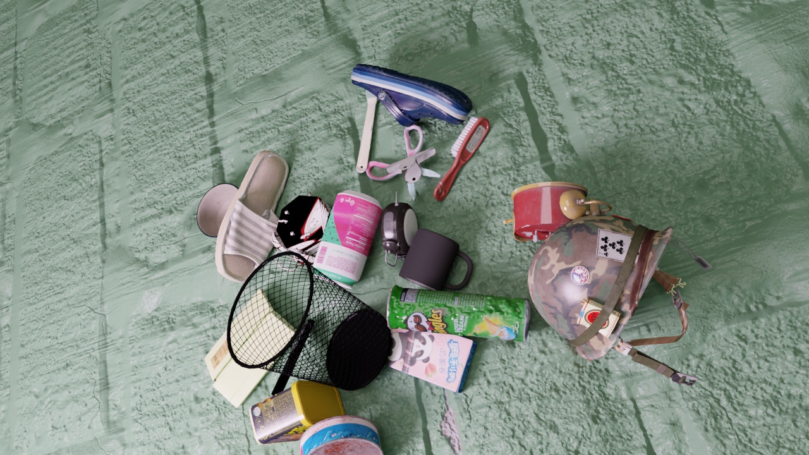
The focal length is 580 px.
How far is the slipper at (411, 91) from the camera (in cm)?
109.2
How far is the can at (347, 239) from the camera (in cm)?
105.4
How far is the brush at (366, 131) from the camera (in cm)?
115.2
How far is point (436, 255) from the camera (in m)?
0.948
